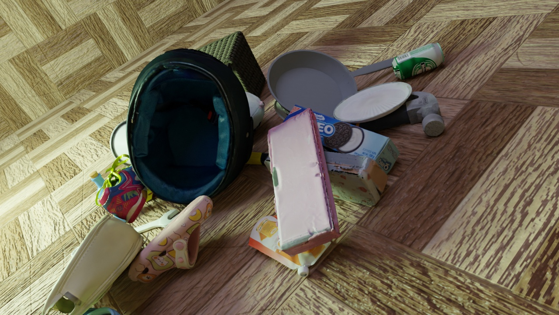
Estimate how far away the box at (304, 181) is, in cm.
61.4
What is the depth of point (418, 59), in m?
0.842
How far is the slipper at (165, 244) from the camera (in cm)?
67.9
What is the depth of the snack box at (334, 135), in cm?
71.7
